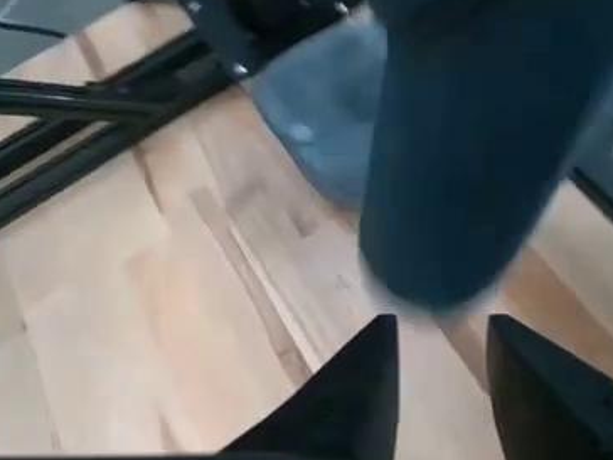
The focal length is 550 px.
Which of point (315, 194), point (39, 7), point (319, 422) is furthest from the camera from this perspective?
point (39, 7)

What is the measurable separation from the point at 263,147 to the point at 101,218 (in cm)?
15.1

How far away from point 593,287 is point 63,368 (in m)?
0.392

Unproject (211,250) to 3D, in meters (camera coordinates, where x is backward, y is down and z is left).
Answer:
(-0.451, 0.016, 0.073)

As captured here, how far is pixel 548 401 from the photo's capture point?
68 mm

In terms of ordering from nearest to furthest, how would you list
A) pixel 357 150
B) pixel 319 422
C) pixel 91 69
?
pixel 319 422, pixel 357 150, pixel 91 69

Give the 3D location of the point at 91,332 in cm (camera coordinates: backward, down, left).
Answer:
(-45.2, 8.0, 16.3)

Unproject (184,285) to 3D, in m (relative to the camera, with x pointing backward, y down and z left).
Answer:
(-0.444, 0.043, 0.092)

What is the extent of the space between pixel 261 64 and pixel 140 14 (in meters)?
0.200

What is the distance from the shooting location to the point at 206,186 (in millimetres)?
482

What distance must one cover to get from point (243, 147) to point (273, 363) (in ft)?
0.637

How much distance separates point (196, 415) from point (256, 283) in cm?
10.1

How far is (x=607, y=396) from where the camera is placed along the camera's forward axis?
0.212 feet

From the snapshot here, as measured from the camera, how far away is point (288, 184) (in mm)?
456

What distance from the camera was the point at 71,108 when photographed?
47.8 cm

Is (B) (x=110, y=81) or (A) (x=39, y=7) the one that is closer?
(B) (x=110, y=81)

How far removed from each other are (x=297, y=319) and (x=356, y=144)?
0.433ft

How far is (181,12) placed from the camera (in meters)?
0.592

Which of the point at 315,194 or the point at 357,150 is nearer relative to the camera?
the point at 357,150

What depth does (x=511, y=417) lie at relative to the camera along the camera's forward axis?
8.4 centimetres

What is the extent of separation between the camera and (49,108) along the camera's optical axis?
18.53 inches

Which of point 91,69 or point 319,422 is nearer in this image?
point 319,422

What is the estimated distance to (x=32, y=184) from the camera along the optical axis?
20.71 inches
